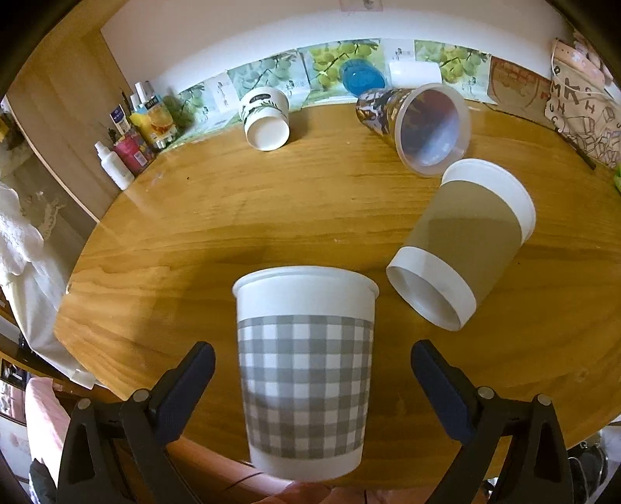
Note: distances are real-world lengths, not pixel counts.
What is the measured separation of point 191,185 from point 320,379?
11.83 inches

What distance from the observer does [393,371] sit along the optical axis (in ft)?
0.404

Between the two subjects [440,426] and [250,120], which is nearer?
[440,426]

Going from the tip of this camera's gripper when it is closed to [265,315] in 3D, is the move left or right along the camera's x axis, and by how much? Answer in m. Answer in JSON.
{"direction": "left", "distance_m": 0.019}

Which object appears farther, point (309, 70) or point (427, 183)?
point (309, 70)

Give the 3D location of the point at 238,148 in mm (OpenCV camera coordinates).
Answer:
(-108, -178, 296)

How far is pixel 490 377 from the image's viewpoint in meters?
0.104

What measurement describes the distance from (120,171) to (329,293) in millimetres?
531

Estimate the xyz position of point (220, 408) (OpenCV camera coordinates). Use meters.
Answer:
(-0.062, 0.089, 0.131)

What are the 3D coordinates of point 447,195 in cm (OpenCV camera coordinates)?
(7.0, -4.1, 10.6)

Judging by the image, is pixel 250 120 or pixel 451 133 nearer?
pixel 451 133

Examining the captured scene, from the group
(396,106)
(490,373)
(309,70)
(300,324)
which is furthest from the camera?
(309,70)

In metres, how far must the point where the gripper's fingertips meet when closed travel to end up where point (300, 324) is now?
0.050

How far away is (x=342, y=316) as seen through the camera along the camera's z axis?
0.086 meters

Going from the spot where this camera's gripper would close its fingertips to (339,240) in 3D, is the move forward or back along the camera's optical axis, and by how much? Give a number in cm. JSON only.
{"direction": "forward", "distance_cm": 4.6}

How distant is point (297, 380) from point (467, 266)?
0.280 ft

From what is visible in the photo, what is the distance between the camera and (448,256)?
0.306 feet

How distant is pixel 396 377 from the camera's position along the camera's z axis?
12.1cm

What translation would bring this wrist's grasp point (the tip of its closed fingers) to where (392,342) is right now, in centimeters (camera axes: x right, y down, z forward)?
(4.5, 0.4, 0.3)

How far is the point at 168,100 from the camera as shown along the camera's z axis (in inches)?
14.71

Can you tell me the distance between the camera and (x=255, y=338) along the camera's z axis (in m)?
0.087

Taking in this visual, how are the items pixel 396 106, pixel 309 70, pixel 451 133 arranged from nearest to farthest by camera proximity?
pixel 396 106
pixel 451 133
pixel 309 70

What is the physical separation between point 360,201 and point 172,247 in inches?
7.55

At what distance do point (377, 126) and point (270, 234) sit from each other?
143mm

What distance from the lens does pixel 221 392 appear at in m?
0.137

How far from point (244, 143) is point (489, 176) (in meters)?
0.314

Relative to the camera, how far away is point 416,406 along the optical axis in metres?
0.110
